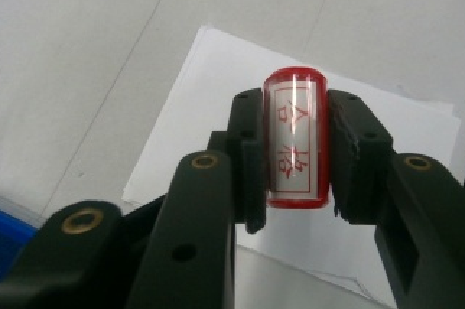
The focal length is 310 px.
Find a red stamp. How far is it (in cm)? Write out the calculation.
Pixel: (296, 142)
Edge pixels: (296, 67), (296, 208)
Span in pixels = 208 - 67 = 141 px
True span ≈ 4.6 cm
Distance = focal length × true span / span in pixels = 310 × 4.6 / 141 = 10.1 cm
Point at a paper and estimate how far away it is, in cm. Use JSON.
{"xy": [415, 130], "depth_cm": 17.4}
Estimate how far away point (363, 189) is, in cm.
8.6
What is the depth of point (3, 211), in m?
0.143
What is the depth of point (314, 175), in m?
0.101
